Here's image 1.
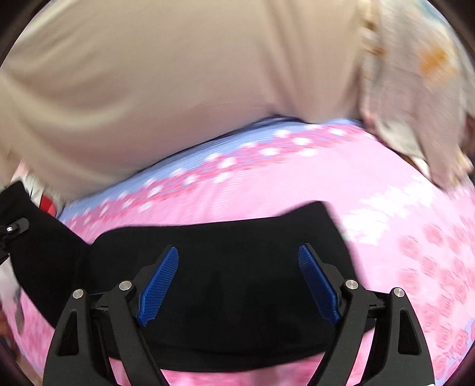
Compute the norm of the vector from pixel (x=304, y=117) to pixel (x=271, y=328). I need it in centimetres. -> 47.5 centimetres
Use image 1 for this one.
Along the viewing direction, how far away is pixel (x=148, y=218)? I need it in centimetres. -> 31.7 centimetres
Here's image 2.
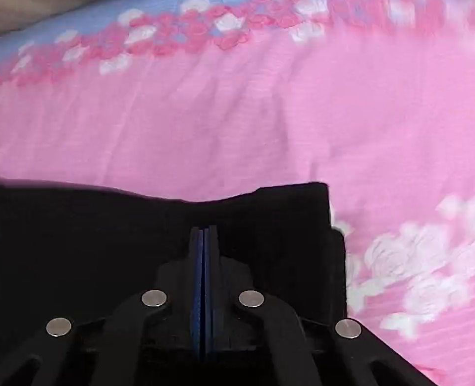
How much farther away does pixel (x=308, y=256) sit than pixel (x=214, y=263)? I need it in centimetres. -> 2.3 centimetres
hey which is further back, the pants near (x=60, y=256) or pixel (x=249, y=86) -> pixel (x=249, y=86)
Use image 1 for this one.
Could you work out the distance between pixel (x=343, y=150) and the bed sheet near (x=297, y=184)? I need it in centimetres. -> 15.1 centimetres
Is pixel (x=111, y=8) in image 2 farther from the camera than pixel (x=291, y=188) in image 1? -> yes
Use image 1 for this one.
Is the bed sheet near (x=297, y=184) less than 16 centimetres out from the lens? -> no
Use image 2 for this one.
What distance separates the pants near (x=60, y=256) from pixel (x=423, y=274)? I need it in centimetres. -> 19.1 centimetres
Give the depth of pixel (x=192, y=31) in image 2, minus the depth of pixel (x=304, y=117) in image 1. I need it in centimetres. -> -17.3 centimetres
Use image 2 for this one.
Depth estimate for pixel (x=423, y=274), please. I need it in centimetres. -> 12.2 centimetres
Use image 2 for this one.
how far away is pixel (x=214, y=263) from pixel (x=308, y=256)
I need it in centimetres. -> 4.3 centimetres
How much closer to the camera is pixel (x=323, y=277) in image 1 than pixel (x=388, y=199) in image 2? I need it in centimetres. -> 6.4 centimetres
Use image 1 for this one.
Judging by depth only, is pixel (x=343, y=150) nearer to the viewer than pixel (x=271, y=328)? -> no
